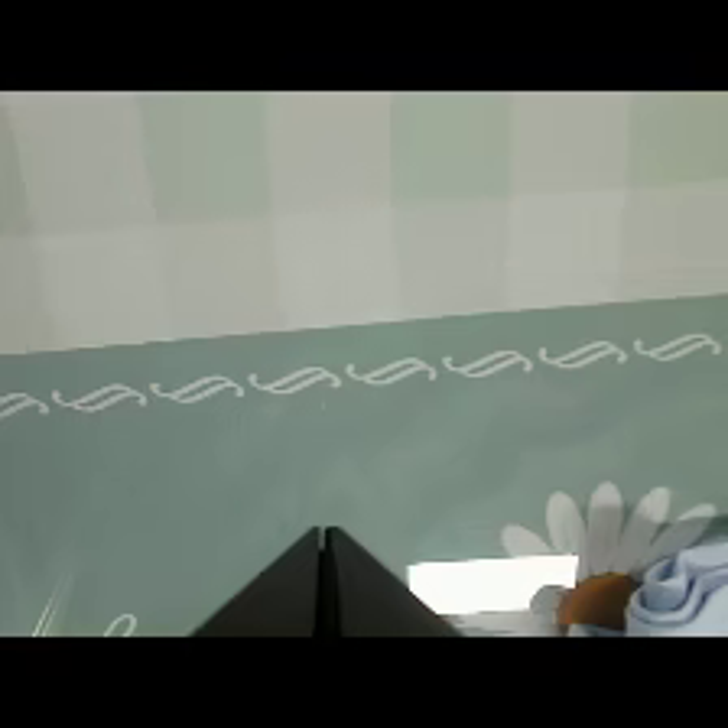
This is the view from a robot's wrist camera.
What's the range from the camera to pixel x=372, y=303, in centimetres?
28.6 centimeters.
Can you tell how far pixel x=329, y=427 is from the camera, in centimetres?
30.1 centimeters.
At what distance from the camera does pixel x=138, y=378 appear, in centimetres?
29.1 centimeters.
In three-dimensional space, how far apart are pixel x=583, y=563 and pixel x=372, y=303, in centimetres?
15.7 centimeters.
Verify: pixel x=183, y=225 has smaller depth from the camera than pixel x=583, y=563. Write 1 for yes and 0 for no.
1
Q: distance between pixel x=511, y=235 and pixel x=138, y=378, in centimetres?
15.3 centimeters.
